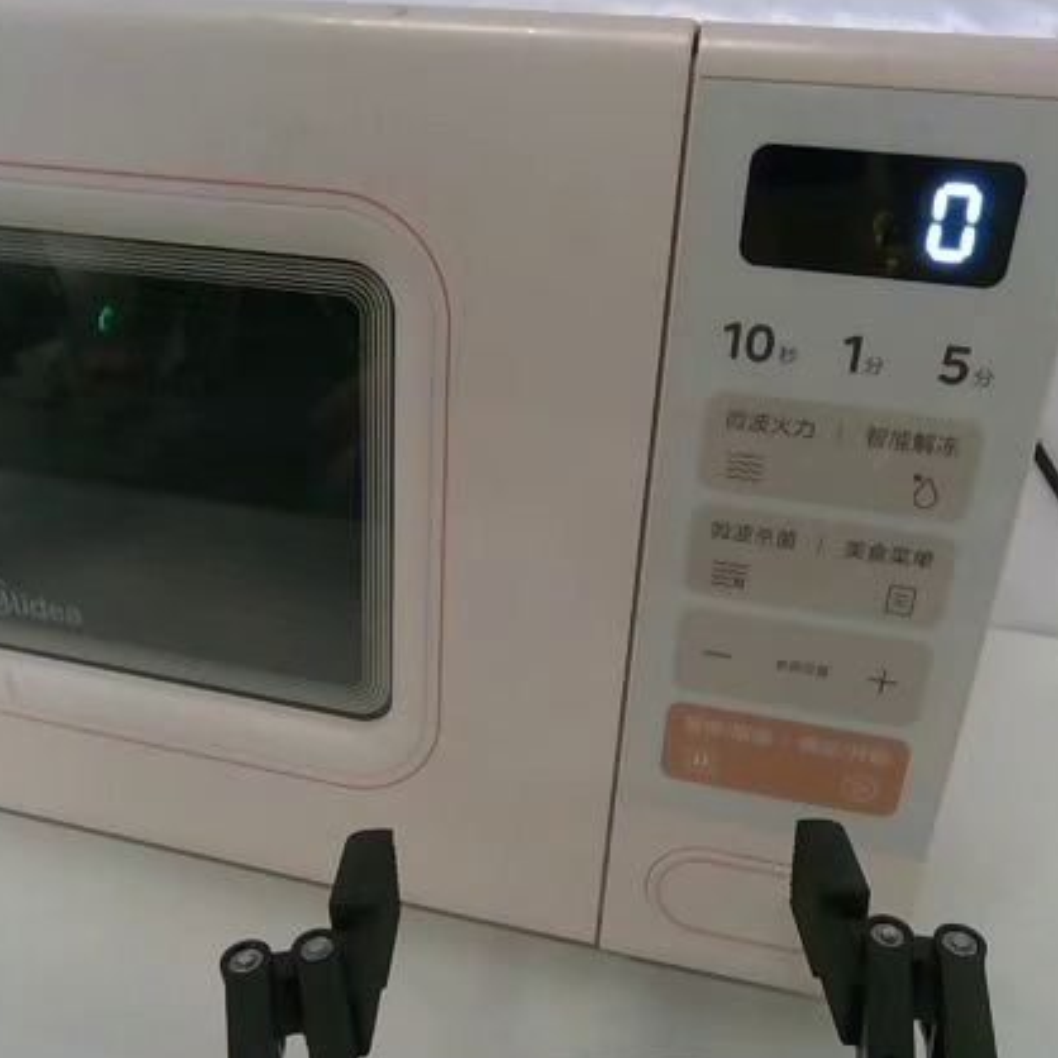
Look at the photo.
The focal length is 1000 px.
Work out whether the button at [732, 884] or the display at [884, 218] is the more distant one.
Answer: The button.
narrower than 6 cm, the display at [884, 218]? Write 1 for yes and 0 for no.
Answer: 1
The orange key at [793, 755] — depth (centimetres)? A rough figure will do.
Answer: 25 cm.
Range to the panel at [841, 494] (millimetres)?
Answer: 221 mm.
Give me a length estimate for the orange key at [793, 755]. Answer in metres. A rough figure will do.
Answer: 0.06 m.
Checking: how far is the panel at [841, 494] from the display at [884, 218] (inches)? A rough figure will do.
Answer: 2 in.
